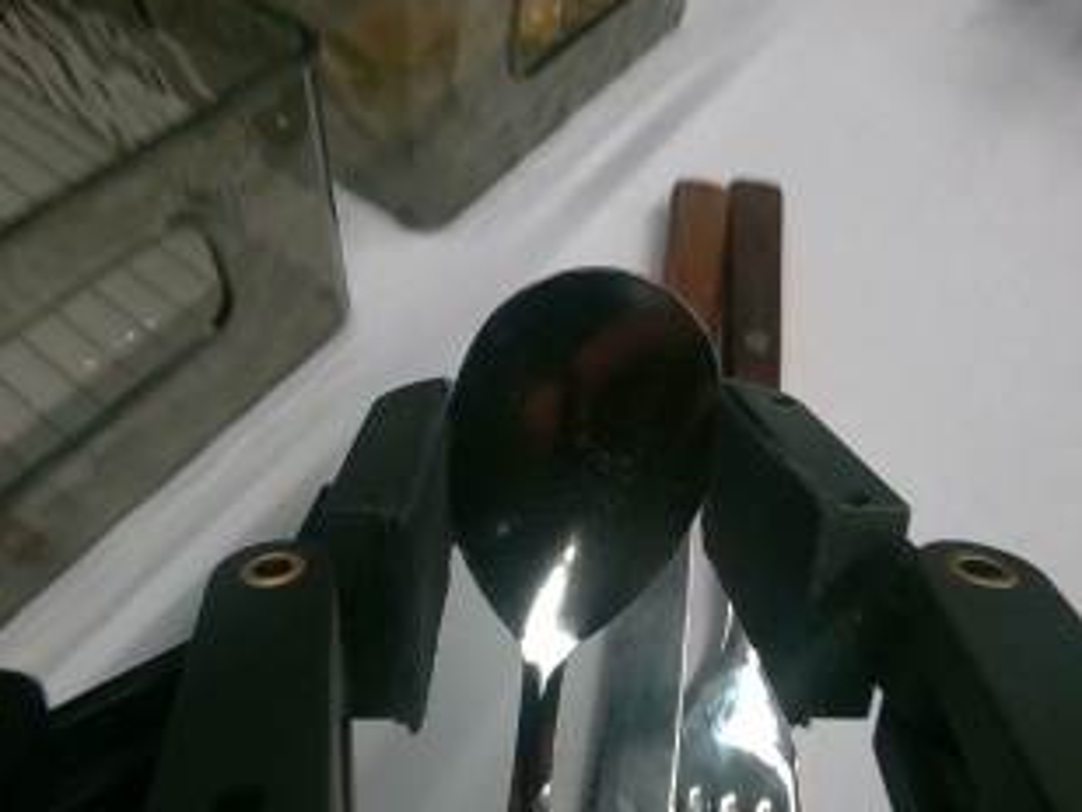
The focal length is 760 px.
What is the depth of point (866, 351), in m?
0.203
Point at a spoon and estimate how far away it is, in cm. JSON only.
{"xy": [586, 386], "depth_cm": 9.4}
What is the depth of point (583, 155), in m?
0.238
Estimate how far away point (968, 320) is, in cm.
21.2
